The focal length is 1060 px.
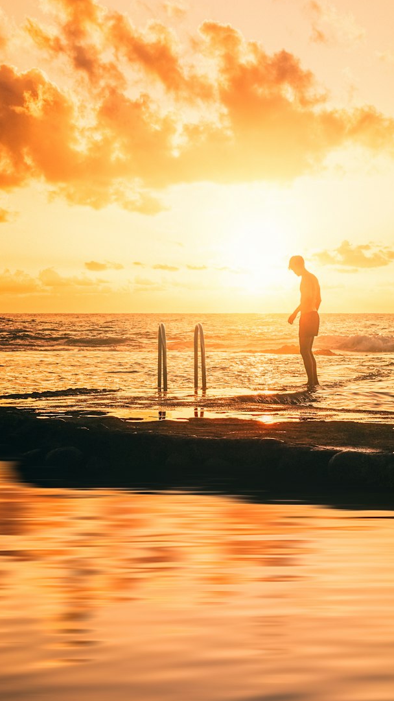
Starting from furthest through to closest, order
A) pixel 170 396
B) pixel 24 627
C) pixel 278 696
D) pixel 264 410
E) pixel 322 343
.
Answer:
pixel 322 343
pixel 170 396
pixel 264 410
pixel 24 627
pixel 278 696

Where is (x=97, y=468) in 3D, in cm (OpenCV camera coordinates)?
(-104, 123, 1113)

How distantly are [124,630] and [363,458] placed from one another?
535 cm

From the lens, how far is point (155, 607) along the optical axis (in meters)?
5.34

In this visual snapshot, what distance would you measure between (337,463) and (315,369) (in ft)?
33.0

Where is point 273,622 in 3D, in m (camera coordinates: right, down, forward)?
(0.36, 1.28, 5.04)

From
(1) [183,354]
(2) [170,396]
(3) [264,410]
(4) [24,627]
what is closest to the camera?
(4) [24,627]

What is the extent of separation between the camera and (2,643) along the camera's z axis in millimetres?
4729

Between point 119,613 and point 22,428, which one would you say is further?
point 22,428

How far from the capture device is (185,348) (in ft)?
155

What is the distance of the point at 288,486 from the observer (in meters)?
9.73

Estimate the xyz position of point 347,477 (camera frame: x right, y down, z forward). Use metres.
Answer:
(1.39, 1.18, 9.87)

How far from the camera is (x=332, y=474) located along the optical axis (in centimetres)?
1004

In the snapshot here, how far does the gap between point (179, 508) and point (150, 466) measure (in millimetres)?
2642

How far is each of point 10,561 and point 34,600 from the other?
3.25ft

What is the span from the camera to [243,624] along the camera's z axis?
5.01 meters

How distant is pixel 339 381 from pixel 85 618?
57.7 feet

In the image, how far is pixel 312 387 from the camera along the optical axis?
65.3 feet

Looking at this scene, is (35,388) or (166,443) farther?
(35,388)

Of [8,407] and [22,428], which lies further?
[8,407]

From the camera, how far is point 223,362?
32600mm

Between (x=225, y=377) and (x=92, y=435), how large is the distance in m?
13.8

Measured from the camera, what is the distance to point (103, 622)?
5077mm
